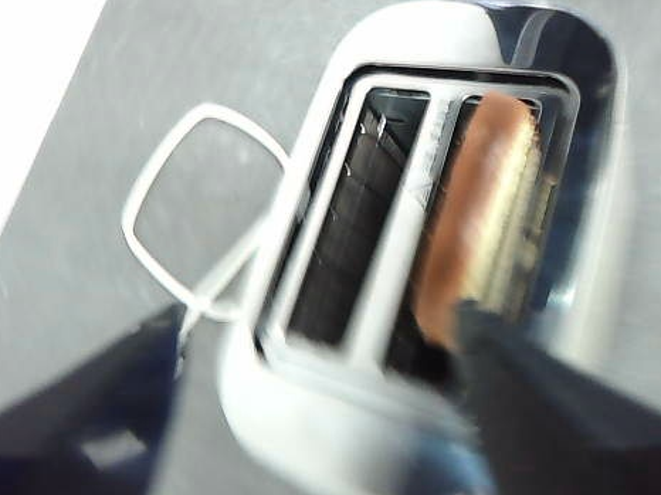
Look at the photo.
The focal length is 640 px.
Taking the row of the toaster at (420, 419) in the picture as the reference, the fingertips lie above it.
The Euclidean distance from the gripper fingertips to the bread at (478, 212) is 5.2 inches.
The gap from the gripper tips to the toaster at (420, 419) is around 2.0 inches.
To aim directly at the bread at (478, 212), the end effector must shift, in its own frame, down.
